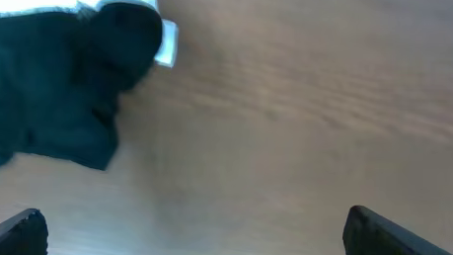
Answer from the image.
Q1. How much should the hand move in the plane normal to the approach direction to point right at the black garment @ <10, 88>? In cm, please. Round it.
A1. You'd move 17 cm to the left and 4 cm down.

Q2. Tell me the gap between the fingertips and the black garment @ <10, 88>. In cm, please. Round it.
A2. I estimate 27 cm.

